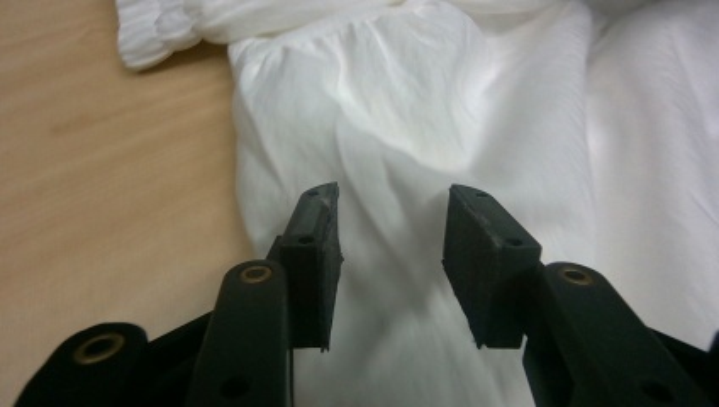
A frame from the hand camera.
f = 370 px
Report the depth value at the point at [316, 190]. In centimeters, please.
10.7 cm.
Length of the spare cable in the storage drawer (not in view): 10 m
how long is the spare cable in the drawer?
10 m
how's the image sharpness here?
Soft, slightly blurry
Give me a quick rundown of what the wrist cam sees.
A two-fingered black gripper is open in the foreground, over a piece of white fabric. The fabric is wrinkled and has a gathered, ruffled part at the top left. It lies on a light wood-look surface that shows on the left.
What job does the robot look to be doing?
It looks like it's about to grasp or handle a white garment or cloth.
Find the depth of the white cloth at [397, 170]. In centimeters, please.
The white cloth at [397, 170] sits about 13.6 cm away.
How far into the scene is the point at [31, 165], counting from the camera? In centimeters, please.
The point at [31, 165] sits about 15.6 cm away.
